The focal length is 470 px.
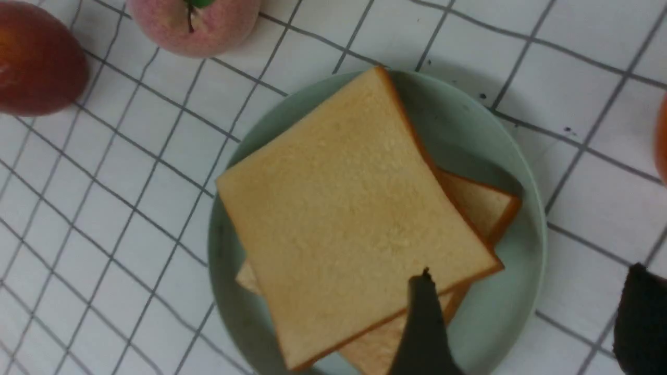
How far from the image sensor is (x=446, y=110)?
0.25m

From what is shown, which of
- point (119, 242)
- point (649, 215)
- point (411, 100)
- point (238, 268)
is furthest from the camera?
point (119, 242)

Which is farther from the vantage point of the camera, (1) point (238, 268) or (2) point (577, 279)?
(1) point (238, 268)

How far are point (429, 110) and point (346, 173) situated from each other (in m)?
0.06

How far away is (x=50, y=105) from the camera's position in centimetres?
35.7

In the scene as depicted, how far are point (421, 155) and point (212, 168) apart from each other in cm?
16.0

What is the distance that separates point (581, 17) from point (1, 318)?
0.47m

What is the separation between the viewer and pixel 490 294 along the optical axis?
23.0cm

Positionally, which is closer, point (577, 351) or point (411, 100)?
point (577, 351)

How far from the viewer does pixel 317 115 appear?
0.790 ft

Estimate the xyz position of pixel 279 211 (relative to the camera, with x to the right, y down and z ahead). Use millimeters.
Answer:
(-33, 8, 243)

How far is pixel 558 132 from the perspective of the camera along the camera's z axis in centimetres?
23.3

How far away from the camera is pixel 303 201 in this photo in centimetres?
23.8

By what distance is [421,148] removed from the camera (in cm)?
22.1

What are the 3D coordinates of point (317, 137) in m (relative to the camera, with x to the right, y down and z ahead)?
(-0.013, -0.030, 0.238)

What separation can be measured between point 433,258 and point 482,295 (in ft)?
0.14

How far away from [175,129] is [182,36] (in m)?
0.08

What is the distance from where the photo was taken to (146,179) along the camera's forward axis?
1.131ft

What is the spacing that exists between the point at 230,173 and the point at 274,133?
4.0 centimetres

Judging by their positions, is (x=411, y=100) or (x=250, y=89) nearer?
(x=411, y=100)

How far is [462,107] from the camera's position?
0.24m

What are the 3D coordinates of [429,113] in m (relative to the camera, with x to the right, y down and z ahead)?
(0.046, -0.044, 0.252)

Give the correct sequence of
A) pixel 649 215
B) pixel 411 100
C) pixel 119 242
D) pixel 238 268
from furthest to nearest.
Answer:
1. pixel 119 242
2. pixel 238 268
3. pixel 411 100
4. pixel 649 215
